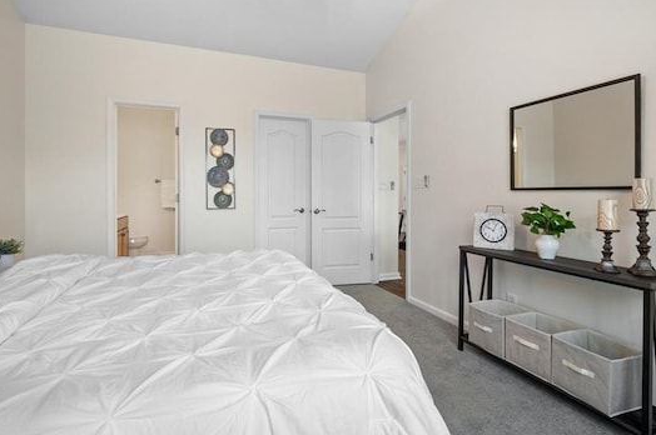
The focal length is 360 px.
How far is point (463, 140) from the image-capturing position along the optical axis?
3.05m

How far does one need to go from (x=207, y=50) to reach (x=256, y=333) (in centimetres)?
367

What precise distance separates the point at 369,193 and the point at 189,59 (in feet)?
8.50

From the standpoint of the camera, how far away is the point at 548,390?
6.96ft

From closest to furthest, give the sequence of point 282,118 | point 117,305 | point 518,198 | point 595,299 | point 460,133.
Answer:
point 117,305
point 595,299
point 518,198
point 460,133
point 282,118

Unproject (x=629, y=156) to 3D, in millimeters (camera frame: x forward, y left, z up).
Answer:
(1952, -1601, 329)

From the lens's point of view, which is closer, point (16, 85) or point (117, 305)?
point (117, 305)

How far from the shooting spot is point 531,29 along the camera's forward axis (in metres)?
2.43

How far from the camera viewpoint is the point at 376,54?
4.26 meters

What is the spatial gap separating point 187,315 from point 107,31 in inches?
139

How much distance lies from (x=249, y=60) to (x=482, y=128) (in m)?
2.69

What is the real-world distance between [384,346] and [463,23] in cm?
293

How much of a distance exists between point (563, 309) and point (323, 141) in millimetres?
2909

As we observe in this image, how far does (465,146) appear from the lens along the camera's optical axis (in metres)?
3.04

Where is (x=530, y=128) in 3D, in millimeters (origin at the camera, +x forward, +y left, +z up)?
(2501, -1395, 625)

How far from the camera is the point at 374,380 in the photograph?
3.33ft

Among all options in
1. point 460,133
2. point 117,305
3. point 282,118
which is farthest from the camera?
point 282,118

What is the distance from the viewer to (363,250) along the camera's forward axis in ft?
14.8

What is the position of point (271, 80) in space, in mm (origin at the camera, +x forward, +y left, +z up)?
(4168, 682, 1640)

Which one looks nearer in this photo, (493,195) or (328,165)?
(493,195)

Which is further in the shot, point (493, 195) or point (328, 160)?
point (328, 160)

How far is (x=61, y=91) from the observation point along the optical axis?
3378mm

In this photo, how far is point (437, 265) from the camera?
3401 mm
